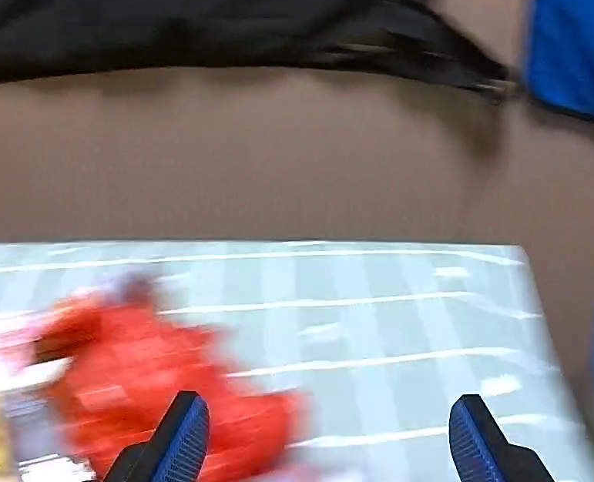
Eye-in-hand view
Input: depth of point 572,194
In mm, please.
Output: approx. 466 mm
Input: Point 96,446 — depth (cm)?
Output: approx. 16.3 cm
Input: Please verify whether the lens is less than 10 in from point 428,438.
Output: yes
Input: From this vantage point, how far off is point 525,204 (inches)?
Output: approx. 19.1 in
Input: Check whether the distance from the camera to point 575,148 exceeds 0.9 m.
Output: no
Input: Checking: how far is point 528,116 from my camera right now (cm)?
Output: approx. 43.4 cm
